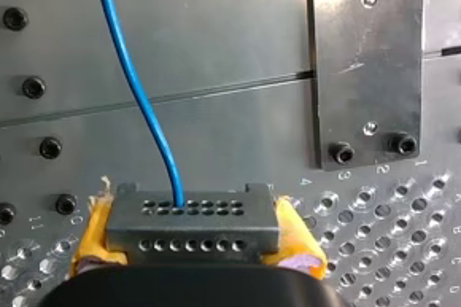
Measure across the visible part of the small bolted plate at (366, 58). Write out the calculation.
Real span: about 5.0 cm
Edge pixels: (312, 58), (420, 58)
Apparent span = 420 - 312 = 108 px
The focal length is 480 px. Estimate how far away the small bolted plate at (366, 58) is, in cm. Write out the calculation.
Depth = focal length * real span / apparent span = 480 * 5.0 / 108 = 22.2 cm
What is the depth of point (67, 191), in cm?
24.0
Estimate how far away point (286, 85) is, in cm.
22.8
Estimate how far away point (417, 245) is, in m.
0.265
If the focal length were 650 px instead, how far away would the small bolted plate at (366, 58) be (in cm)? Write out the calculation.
Depth = focal length * real span / apparent span = 650 * 5.0 / 108 = 30.1 cm
